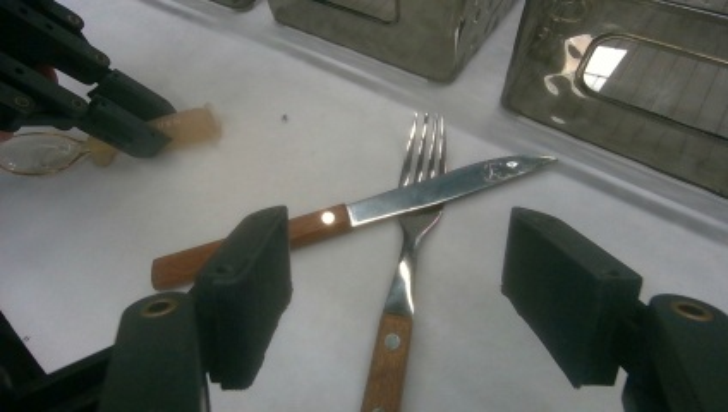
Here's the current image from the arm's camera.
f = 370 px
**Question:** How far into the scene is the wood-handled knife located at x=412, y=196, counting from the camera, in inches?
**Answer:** 7.3 inches.

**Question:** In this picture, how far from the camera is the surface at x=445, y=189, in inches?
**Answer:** 7.3 inches.

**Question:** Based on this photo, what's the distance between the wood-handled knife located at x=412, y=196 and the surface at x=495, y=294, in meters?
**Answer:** 0.059 meters.

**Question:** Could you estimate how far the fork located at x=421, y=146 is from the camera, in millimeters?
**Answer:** 206 millimeters.

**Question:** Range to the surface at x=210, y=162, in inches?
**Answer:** 8.6 inches.

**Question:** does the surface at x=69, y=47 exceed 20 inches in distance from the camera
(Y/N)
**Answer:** N.

